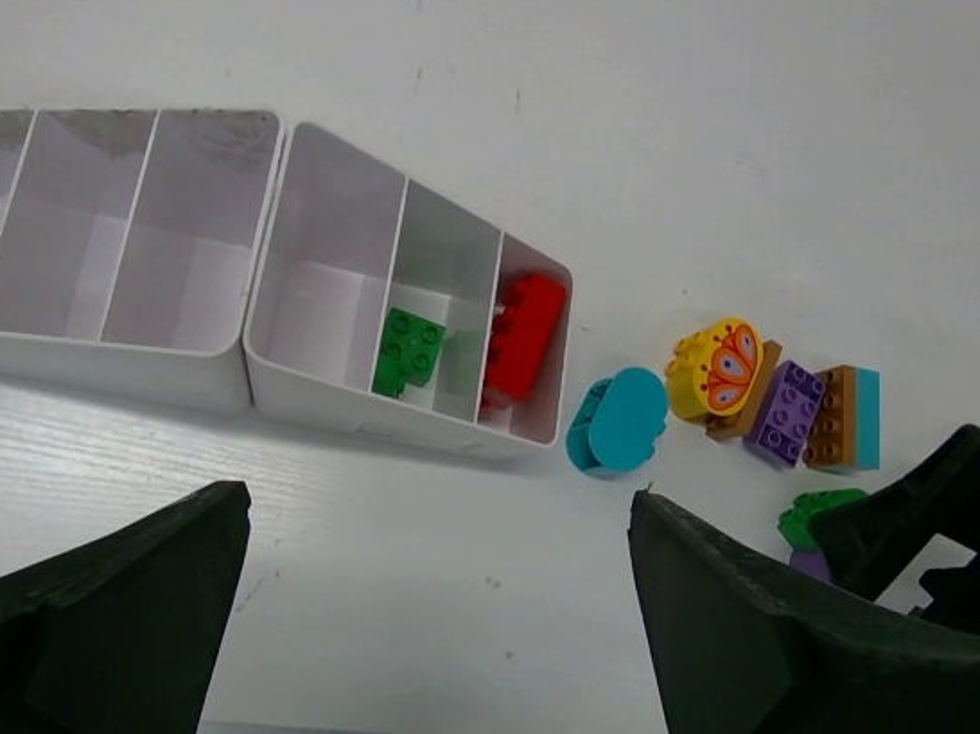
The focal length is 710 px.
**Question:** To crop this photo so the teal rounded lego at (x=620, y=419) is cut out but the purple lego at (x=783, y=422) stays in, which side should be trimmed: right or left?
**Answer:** left

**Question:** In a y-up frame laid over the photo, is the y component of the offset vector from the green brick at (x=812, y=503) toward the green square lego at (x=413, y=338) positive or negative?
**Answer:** positive

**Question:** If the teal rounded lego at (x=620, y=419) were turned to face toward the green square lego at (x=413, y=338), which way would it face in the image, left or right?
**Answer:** left

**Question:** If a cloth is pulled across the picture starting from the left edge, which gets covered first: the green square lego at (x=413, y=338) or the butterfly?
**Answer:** the green square lego

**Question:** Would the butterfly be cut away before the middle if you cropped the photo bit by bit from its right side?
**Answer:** yes

